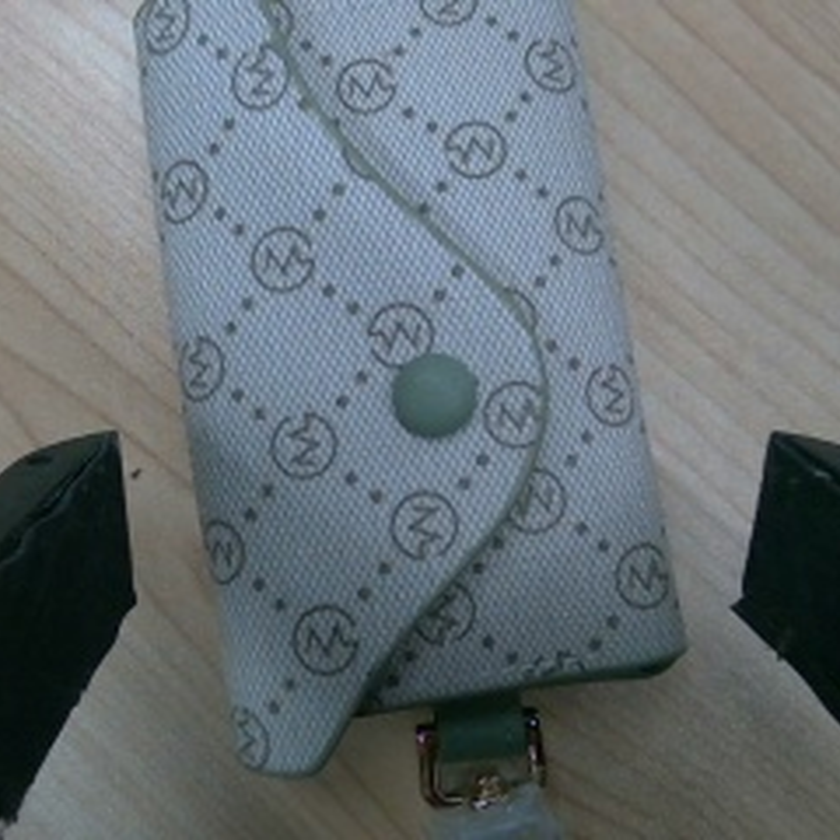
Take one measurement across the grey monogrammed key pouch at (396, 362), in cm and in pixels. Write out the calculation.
Physical size: about 6.1 cm
Opposite edges: (182, 394), (625, 328)
Size in pixels = sqrt((625 - 182)^2 + (394 - 328)^2) = 448 px
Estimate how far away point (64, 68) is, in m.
0.125
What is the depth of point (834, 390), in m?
0.123
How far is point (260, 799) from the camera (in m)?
0.117
